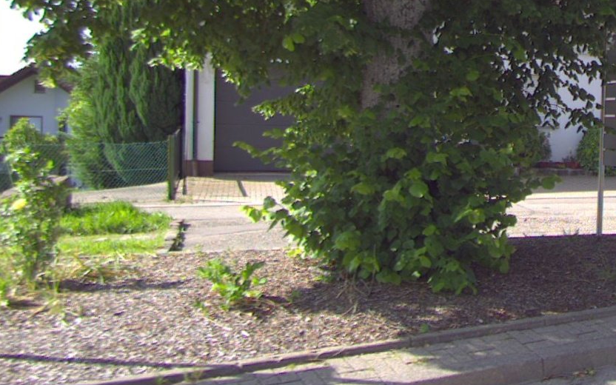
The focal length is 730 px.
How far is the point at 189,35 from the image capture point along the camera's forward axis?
233 inches

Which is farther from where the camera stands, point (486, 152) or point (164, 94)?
point (164, 94)

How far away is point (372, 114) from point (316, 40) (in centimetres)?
80

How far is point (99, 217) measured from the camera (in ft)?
34.6

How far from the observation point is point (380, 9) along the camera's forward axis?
19.3 ft

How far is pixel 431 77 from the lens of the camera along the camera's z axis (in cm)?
585

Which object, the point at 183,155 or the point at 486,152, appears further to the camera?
the point at 183,155

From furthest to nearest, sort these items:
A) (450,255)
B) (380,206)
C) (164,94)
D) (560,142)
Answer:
(560,142) > (164,94) > (450,255) > (380,206)

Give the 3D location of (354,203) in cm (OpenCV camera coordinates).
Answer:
(38, 9, 588)

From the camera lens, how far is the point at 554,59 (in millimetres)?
6488

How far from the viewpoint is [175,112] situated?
16.8 metres

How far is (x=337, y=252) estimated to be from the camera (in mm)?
5893

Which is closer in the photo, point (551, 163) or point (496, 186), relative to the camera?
point (496, 186)

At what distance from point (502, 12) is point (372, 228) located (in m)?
2.13

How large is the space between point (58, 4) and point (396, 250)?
126 inches

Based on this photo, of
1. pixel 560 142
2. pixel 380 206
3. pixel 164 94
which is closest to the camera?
pixel 380 206

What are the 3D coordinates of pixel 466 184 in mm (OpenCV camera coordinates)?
(1267, -50, 5760)

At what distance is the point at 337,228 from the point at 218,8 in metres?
2.01

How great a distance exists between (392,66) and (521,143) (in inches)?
48.4

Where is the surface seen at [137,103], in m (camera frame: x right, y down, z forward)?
(-3.50, -1.84, 16.44)

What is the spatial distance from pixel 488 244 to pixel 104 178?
14.0 metres

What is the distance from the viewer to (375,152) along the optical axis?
5841 mm

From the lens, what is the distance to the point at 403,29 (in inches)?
225
